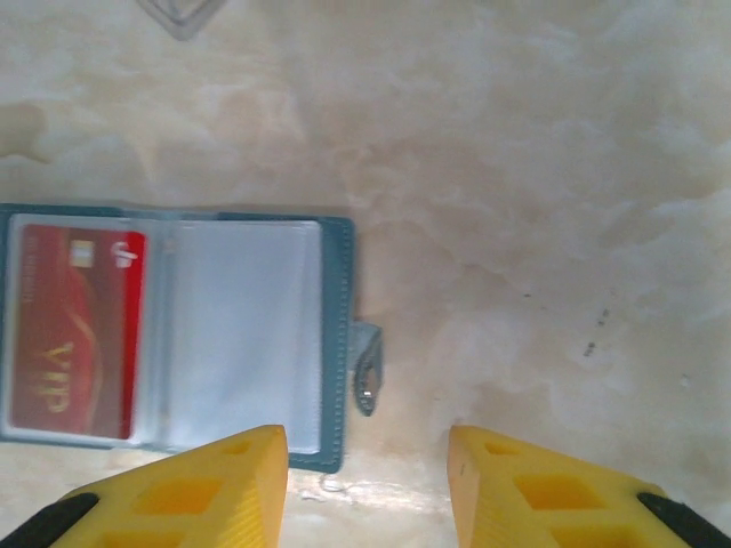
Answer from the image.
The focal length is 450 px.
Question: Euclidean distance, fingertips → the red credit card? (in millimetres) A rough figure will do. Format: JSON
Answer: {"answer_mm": 151}

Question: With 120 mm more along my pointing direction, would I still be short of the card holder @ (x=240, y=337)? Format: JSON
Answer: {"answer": false}

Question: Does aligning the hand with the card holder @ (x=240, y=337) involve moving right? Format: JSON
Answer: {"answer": false}

